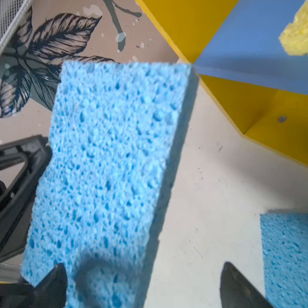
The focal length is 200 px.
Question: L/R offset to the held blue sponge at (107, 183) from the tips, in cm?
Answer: About 1.7 cm to the left, I think.

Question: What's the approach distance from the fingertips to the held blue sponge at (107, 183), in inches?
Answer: 0.8 in more.

